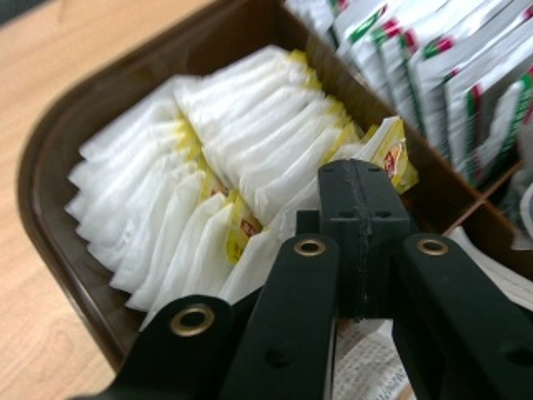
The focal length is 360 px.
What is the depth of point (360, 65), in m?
0.152
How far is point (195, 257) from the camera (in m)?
0.138
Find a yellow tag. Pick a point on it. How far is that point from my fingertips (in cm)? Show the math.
Where the fingertips would meet: at (355, 206), depth ≈ 11.2 cm
Yellow tag: at (245, 227), depth ≈ 14.9 cm
Ahead = object depth − fingertip depth = 14.9 − 11.2 = 3.7 cm
Right of the fingertips ≈ -4.2 cm
Down from the fingertips ≈ 0.9 cm
Straight-line distance = √(ahead² + right² + down²) = √(3.7² + (-4.2)² + 0.9²) = 5.7 cm
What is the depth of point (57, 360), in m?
0.159
